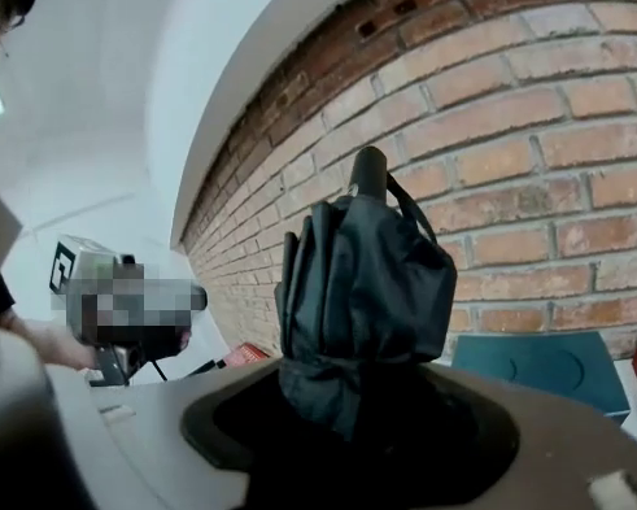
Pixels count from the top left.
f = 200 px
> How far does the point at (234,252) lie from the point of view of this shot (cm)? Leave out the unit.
87.6
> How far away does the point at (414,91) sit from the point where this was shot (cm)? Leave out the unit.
22.2
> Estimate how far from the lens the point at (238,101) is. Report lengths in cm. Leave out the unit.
41.6
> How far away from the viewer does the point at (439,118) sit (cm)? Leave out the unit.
21.4
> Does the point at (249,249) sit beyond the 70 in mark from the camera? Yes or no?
no
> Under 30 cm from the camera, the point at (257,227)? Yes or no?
no
